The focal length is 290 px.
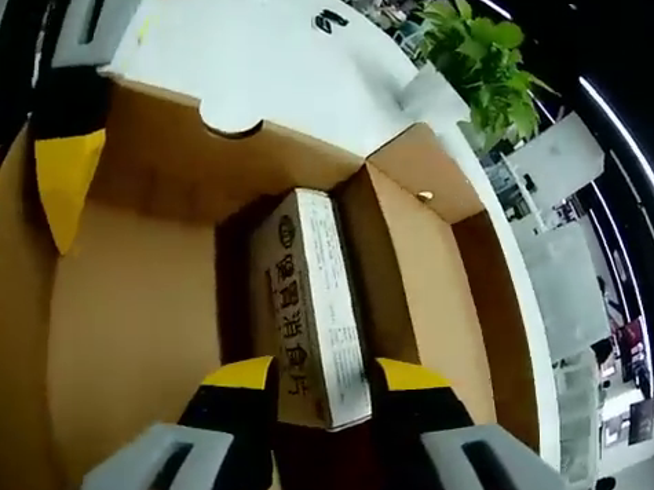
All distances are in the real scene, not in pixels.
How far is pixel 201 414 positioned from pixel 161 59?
300mm

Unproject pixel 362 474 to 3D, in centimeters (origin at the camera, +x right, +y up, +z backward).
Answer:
(1.9, -11.7, -11.2)

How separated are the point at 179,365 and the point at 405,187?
0.176m

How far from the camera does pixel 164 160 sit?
11.5 centimetres

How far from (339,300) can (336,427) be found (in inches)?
2.28

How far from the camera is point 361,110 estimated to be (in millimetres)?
435

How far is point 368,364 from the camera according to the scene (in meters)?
0.126

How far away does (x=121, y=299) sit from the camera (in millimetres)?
123

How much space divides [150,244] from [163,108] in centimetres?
8.6

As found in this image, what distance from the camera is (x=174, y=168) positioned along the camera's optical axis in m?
0.122

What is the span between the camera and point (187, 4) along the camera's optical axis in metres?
0.279

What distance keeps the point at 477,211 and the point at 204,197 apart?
0.231 meters

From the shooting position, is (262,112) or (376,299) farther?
(262,112)

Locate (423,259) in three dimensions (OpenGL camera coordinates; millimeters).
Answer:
(55, -9, -159)

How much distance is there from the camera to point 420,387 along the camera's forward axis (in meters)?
0.085

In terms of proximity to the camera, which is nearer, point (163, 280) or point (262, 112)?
point (163, 280)

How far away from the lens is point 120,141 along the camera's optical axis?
0.096 metres

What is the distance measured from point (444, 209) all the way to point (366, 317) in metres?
0.139

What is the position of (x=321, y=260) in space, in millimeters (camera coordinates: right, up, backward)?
(-3, -7, -137)

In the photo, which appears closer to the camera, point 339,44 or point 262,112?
point 262,112

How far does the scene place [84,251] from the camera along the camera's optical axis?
117 mm

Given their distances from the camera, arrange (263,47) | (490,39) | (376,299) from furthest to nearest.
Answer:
(490,39)
(263,47)
(376,299)

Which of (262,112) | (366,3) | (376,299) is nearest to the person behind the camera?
(376,299)
